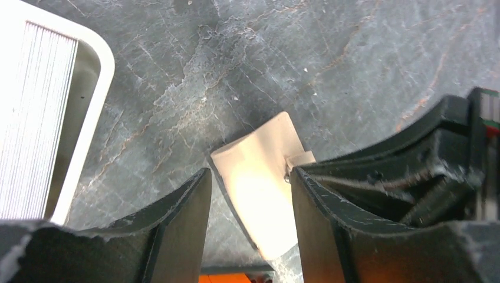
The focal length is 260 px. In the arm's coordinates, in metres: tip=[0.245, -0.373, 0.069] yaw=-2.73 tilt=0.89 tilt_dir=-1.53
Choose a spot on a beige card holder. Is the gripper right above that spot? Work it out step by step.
Beige card holder: pixel (254, 161)
Where the gripper would land: (226, 163)
Error right in the picture: about 0.022 m
Error up in the picture: about 0.000 m
Picture right, in the arm's axes = (cos(yaw), sin(yaw)) = (cos(-2.73), sin(-2.73)) = (-0.916, -0.400)
Picture up, in the arm's axes = (-sin(yaw), cos(yaw)) = (0.400, -0.916)
Move = error right * picture right + error up * picture up = 0.022 * (-0.916, -0.400) + 0.000 * (0.400, -0.916) = (-0.020, -0.009) m
Goal = tip + move = (0.245, -0.373) + (-0.020, -0.009) = (0.225, -0.382) m
Length of the move = sqrt((-0.020)^2 + (-0.009)^2) = 0.022 m
Lined up (within 0.02 m)? 0.022 >= 0.02, so no
